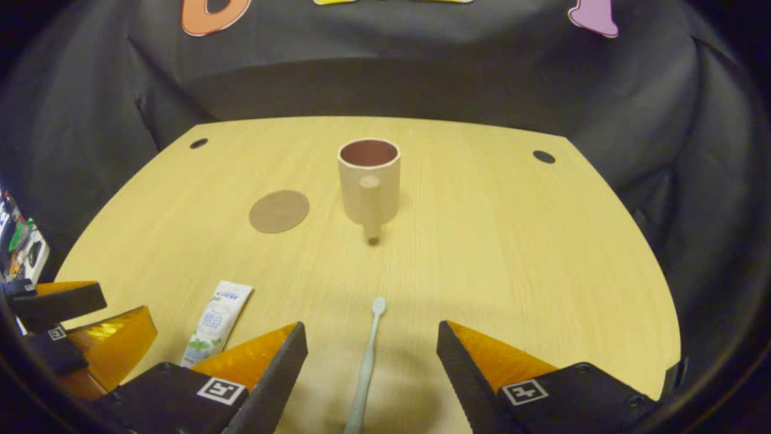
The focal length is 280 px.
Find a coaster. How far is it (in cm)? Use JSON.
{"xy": [277, 213], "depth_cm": 38.8}
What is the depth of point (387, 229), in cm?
35.2
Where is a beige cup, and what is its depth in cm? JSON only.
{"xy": [370, 156], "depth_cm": 35.1}
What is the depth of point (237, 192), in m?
0.438
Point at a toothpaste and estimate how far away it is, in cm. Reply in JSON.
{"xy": [232, 294], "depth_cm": 27.9}
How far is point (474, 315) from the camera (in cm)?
25.5
